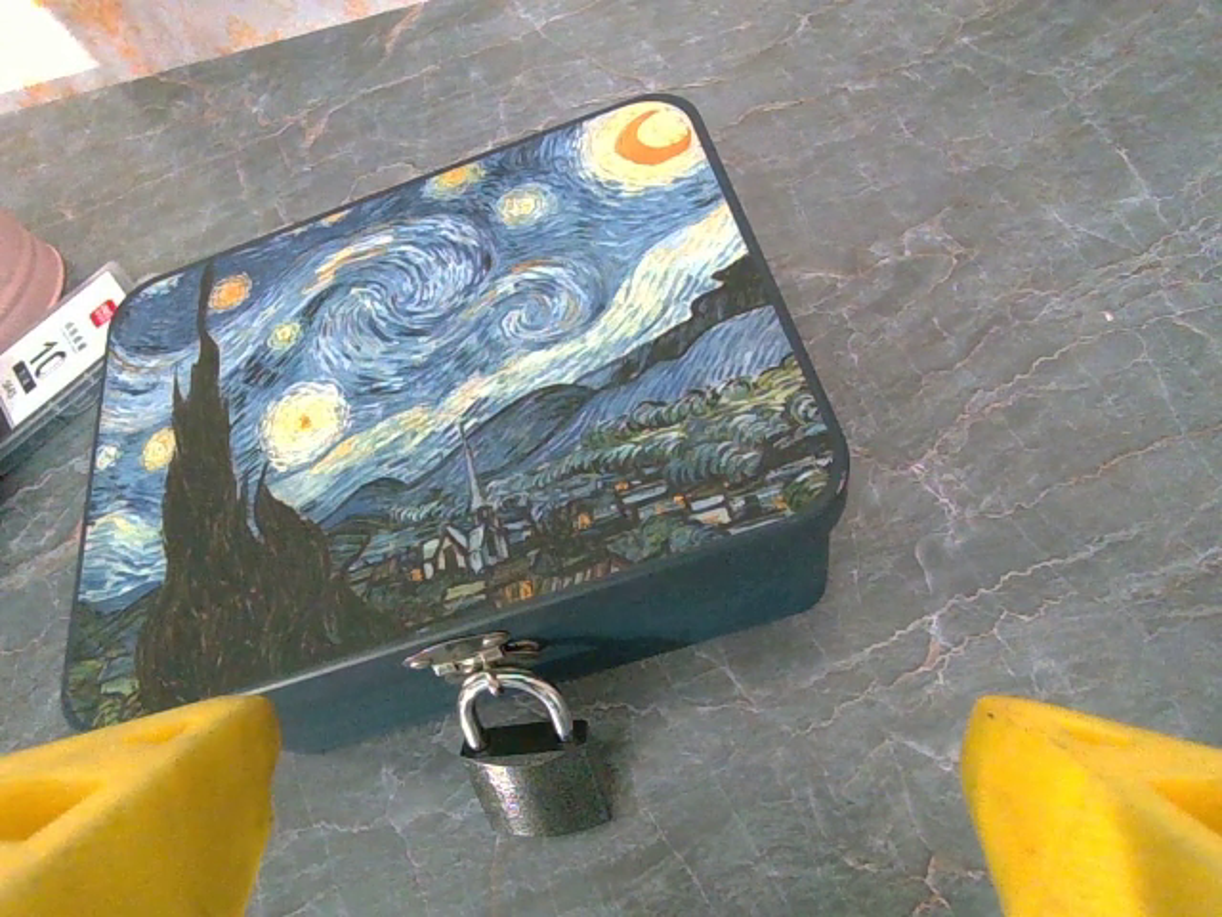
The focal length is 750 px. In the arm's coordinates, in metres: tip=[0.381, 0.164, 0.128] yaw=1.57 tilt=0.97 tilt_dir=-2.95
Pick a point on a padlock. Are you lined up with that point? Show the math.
Padlock: pixel (531, 774)
Going straight down, the gripper lands at: (736, 792)
Error right in the image ~ -0.045 m
Error up in the image ~ 0.003 m
Image right, in the arm's axes = (cos(yaw), sin(yaw)) = (cos(1.57), sin(1.57)) = (0.001, 1.000)
Image up, in the arm's axes = (-sin(yaw), cos(yaw)) = (-1.000, 0.001)
Move = error right * image right + error up * image up = -0.045 * (0.001, 1.000) + 0.003 * (-1.000, 0.001) = (-0.003, -0.045) m
Target = tip + move = (0.381, 0.164) + (-0.003, -0.045) = (0.378, 0.119) m
Length of the move = sqrt((-0.003)**2 + (-0.045)**2) = 0.045 m
Lined up (within 0.02 m)? 0.045 >= 0.02, so no
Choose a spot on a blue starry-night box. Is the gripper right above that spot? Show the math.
Blue starry-night box: pixel (506, 392)
Going straight down, the gripper lands at: (736, 792)
Error right in the image ~ -0.035 m
Error up in the image ~ 0.077 m
Image right, in the arm's axes = (cos(yaw), sin(yaw)) = (cos(1.57), sin(1.57)) = (0.001, 1.000)
Image up, in the arm's axes = (-sin(yaw), cos(yaw)) = (-1.000, 0.001)
Move = error right * image right + error up * image up = -0.035 * (0.001, 1.000) + 0.077 * (-1.000, 0.001) = (-0.077, -0.035) m
Target = tip + move = (0.381, 0.164) + (-0.077, -0.035) = (0.304, 0.129) m
Length of the move = sqrt((-0.077)**2 + (-0.035)**2) = 0.085 m
Lined up (within 0.02 m)? 0.085 >= 0.02, so no
